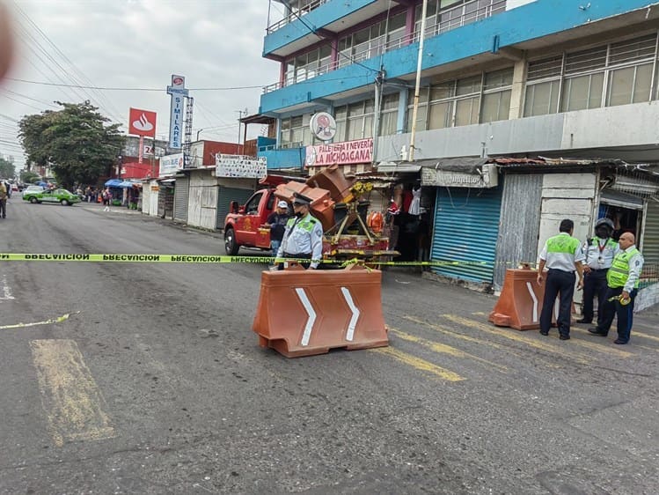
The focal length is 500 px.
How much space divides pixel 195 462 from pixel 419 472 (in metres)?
1.47

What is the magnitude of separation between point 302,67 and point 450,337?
26.3 m

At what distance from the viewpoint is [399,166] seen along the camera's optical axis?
14.6m

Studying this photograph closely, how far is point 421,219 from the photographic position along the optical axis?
49.8ft

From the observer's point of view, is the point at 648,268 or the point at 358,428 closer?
the point at 358,428

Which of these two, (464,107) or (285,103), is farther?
(285,103)

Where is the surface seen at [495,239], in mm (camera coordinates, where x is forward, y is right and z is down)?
(12332, 4079, -206)

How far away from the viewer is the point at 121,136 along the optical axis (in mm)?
61021

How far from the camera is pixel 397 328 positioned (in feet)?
24.3

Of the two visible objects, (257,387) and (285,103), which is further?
(285,103)

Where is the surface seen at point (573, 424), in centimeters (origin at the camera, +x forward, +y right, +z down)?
(427, 207, 150)

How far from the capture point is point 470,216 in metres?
13.1

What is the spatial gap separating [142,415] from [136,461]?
0.72 metres

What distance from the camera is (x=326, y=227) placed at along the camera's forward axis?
1178 cm

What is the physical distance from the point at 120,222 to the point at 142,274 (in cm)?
1933

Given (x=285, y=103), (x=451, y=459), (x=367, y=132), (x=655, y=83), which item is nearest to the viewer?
(x=451, y=459)

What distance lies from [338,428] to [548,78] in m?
15.0

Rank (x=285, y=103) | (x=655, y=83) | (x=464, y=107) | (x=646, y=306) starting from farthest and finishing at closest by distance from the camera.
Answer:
(x=285, y=103)
(x=464, y=107)
(x=655, y=83)
(x=646, y=306)

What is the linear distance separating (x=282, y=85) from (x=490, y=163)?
22175 millimetres

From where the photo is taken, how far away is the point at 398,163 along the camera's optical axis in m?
16.0

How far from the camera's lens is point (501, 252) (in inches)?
477

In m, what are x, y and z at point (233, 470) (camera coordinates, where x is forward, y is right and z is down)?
(3.22, -0.61, 1.43)

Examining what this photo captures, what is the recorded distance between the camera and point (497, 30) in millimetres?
15815
